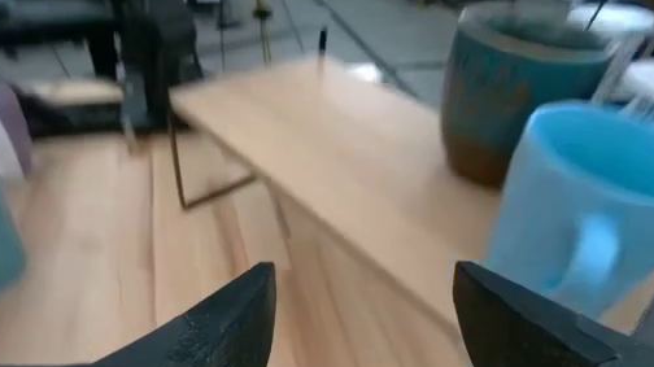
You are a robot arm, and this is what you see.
The picture puts the surface at <389, 173> at a depth of 335 mm.
The distance of the surface at <389, 173> from the surface at <546, 195> is about 155 mm.
In this image, the depth of the surface at <546, 195> is roughly 188 mm.
The surface at <362, 306> appears at a camera distance of 404 mm.
The 3D distance between the surface at <410, 59> and the surface at <59, 161> comes to 2897 mm.
